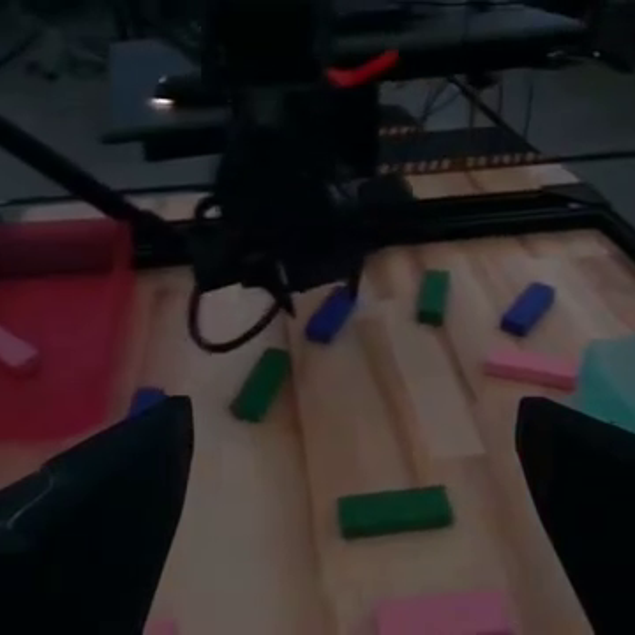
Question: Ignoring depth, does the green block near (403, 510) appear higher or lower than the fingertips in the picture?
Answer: The green block near (403, 510) is lower in the picture.

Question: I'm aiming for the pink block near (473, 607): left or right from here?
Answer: Should be right.

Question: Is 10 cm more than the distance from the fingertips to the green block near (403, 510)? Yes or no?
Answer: no

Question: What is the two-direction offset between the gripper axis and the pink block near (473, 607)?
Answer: The in-plane displacement from the gripper axis to the pink block near (473, 607) amounts to 3.5 in to the right and 8.9 in down.

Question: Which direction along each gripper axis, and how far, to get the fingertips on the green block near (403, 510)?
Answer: Move the gripper 2.1 in to the right, 7.8 in down and 8.5 in forward.

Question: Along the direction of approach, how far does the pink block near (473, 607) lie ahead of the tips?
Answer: About 6.4 in.

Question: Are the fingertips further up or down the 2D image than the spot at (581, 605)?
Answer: In the 2D image, the fingertips appear further up.

